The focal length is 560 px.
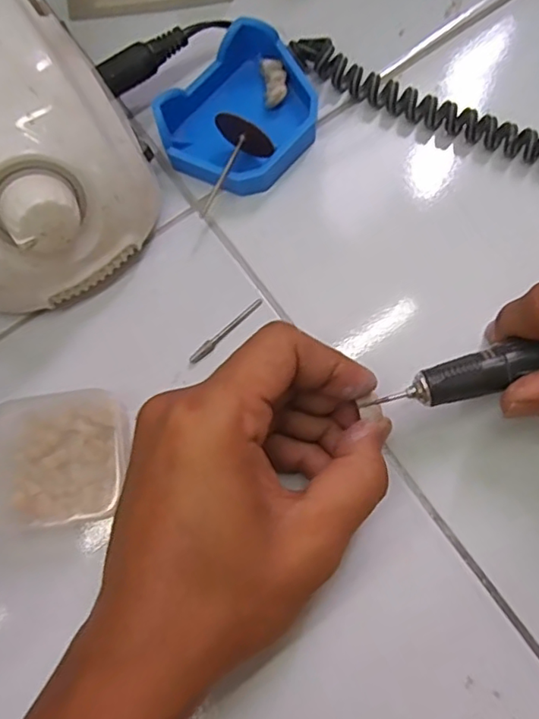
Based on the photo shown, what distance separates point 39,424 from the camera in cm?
25.1

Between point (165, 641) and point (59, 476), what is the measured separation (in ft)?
0.327

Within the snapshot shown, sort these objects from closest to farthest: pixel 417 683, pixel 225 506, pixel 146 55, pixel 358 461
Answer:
1. pixel 225 506
2. pixel 358 461
3. pixel 417 683
4. pixel 146 55

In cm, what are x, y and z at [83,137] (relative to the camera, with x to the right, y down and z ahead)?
(-7.4, -8.9, 22.6)

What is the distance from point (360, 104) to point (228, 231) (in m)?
0.097

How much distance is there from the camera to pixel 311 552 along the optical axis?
7.46 inches

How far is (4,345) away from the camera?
0.258 m

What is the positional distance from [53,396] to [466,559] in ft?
0.644

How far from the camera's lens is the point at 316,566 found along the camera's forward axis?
0.623 feet

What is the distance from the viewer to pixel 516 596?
0.236m

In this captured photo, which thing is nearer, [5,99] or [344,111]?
[5,99]

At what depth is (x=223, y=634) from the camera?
0.178m

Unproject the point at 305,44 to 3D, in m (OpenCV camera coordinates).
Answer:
(0.019, -0.159, 0.280)

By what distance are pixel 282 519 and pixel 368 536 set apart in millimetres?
68

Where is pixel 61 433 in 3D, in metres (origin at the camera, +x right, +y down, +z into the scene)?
(-0.092, 0.033, 0.250)

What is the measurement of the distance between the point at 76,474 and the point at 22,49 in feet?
0.564

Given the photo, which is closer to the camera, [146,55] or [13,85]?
[13,85]

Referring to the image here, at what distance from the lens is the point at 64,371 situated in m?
0.258

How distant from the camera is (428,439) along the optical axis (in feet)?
0.823

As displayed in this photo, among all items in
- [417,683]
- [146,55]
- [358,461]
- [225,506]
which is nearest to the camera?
[225,506]

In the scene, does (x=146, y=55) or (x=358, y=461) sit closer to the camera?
(x=358, y=461)

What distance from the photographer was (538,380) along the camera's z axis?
0.210 m

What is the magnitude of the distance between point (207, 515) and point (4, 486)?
11.4 cm
